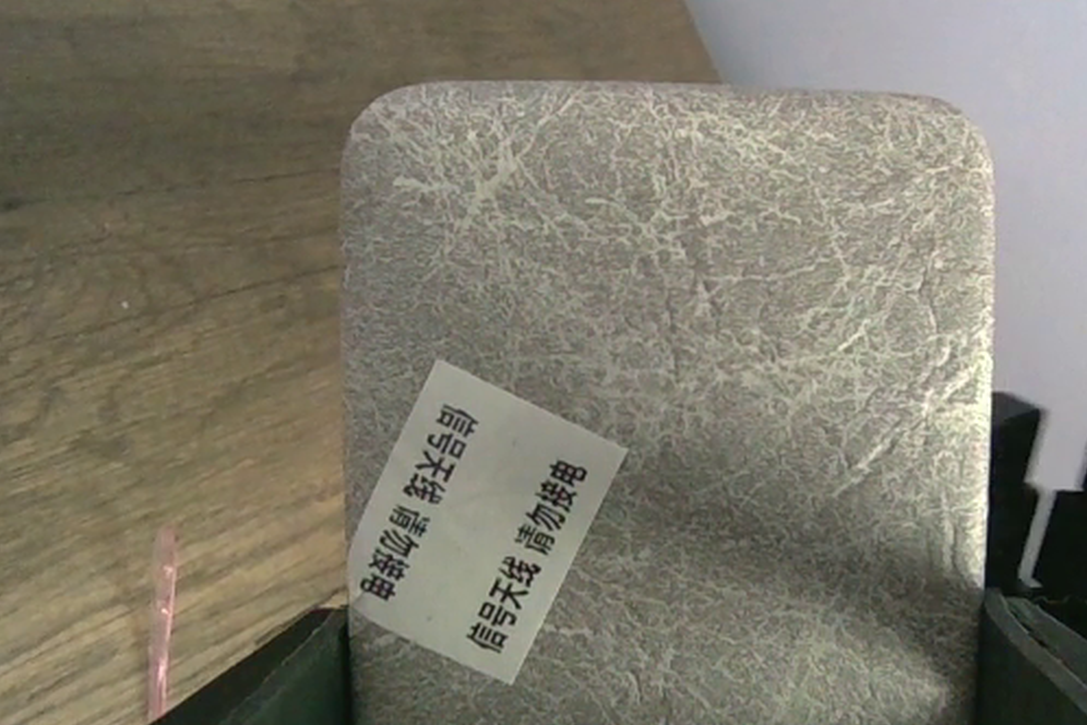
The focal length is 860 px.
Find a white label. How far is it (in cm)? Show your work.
Position in the image: (492, 488)
Edge pixels: (416, 643), (531, 405)
Apparent span = √((531 - 416)² + (643 - 405)²) = 264 px
Physical span ≈ 2.6 cm
Depth = focal length · physical span / apparent span = 860 · 2.6 / 264 = 8.5 cm
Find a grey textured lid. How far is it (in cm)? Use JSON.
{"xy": [738, 280], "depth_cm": 8.2}
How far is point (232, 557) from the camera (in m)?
0.28
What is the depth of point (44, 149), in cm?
27.2
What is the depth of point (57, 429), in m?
0.25
